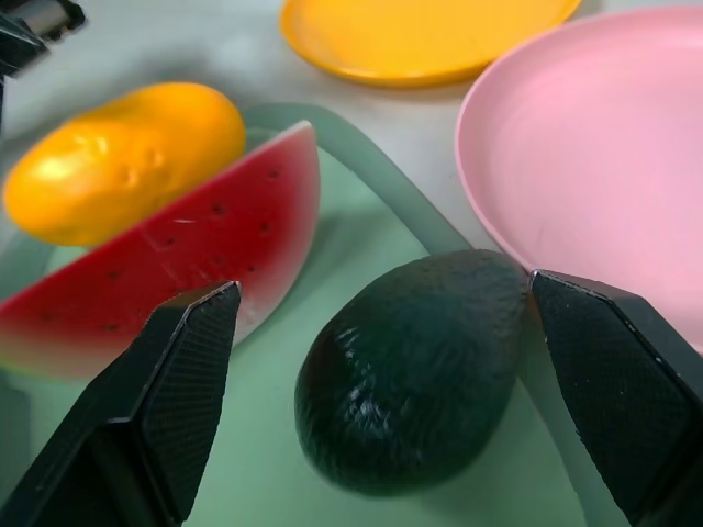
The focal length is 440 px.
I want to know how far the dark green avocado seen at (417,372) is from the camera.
4 inches
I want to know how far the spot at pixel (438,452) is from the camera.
4 inches
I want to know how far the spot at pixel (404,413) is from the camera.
4 inches
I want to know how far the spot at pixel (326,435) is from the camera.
4 inches
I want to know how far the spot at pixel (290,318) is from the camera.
7 inches
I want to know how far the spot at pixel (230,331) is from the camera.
4 inches
